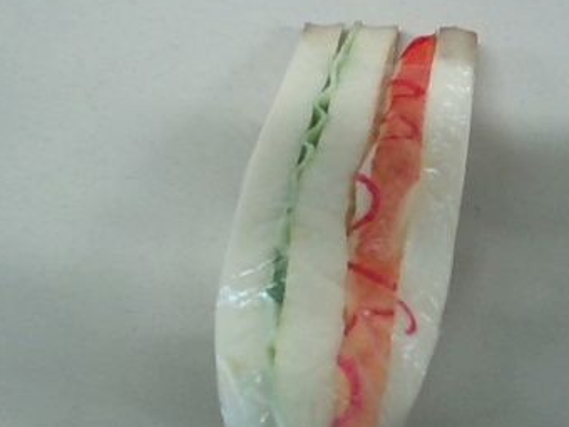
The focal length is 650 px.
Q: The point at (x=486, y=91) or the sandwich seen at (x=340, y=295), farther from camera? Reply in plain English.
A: The point at (x=486, y=91) is farther.
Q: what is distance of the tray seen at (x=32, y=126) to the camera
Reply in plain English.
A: Somewhere near 8.6 inches.
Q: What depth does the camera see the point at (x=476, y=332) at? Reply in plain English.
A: Roughly 8.2 inches.
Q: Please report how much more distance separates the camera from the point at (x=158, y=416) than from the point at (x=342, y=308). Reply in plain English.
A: Approximately 4.9 inches.
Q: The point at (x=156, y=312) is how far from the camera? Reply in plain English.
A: Somewhere near 9.1 inches.
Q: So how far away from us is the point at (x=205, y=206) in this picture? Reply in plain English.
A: Its depth is about 8.5 inches.
